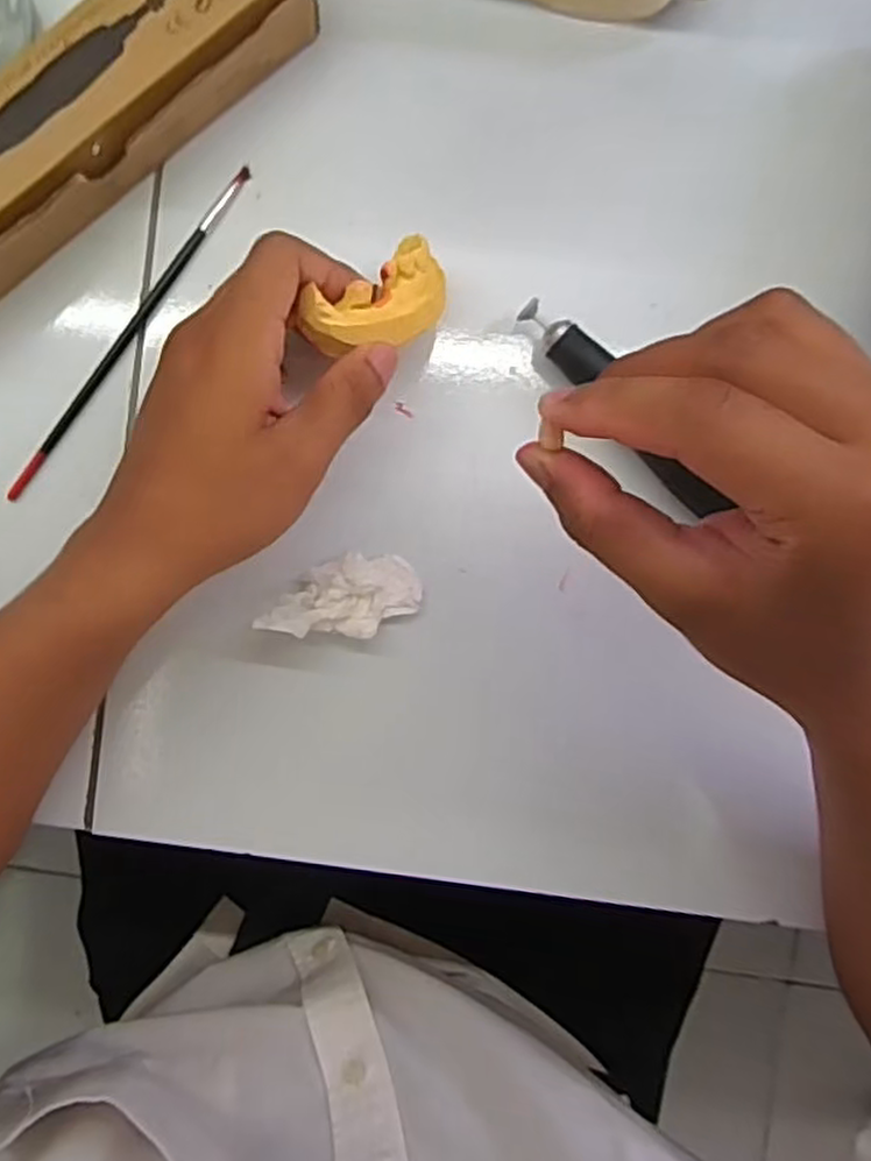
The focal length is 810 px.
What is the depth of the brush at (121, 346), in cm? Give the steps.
Edges: (247, 166), (10, 501)
Physical size across the line of sight ≈ 17.8 cm
Size in the image = √((247 − 10)² + (501 − 166)²) = 410 px
Depth = focal length × physical size / size in the image = 810 × 17.8 / 410 = 35.2 cm
